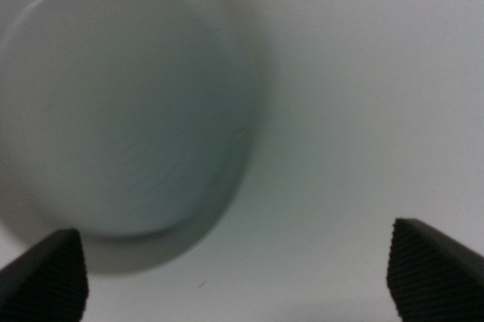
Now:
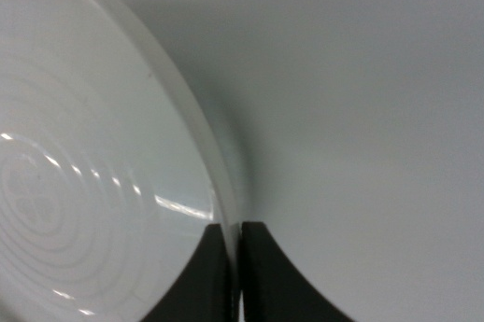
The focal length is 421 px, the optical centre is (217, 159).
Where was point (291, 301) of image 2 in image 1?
on the gripper
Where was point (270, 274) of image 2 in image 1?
on the gripper
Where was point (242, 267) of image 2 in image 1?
on the gripper
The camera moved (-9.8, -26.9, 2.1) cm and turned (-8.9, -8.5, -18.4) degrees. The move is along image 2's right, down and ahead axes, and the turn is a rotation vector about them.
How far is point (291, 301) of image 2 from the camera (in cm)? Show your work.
Match in image 1: it moves with the camera, so can't triangulate
Estimated depth: about 7.8 cm
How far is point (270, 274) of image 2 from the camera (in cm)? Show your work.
Match in image 1: it moves with the camera, so can't triangulate
Estimated depth: about 8.9 cm
